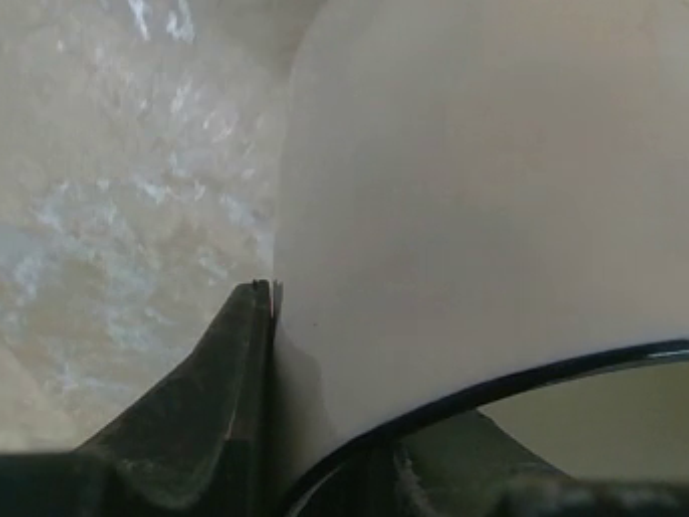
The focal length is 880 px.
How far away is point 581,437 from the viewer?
0.150 m

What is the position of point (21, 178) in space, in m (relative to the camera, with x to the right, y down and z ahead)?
(-0.073, -0.018, 0.194)

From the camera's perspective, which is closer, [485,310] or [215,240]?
[485,310]

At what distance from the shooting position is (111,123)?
187mm

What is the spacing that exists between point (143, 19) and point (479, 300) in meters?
0.113

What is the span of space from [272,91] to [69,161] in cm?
4.9

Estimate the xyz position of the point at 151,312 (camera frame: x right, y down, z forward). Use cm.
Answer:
(-4.8, 1.3, 21.6)

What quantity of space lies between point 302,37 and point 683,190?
0.338 feet

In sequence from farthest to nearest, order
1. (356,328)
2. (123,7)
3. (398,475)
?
(123,7)
(356,328)
(398,475)

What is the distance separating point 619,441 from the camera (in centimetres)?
14.8

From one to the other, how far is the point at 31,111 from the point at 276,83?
0.175 feet

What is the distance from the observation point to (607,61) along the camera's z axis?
0.107 metres

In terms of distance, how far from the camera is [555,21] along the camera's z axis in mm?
116

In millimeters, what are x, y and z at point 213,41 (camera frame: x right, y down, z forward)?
(-27, -45, 178)

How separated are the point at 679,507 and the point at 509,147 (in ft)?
0.231

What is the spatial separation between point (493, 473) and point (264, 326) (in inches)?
1.94

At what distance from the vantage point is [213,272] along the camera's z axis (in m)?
0.210

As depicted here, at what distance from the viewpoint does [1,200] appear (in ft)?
0.645

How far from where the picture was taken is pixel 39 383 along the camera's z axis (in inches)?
8.97

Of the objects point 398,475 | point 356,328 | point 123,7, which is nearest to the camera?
point 398,475

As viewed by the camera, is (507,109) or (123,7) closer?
(507,109)

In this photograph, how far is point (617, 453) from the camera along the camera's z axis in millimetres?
148
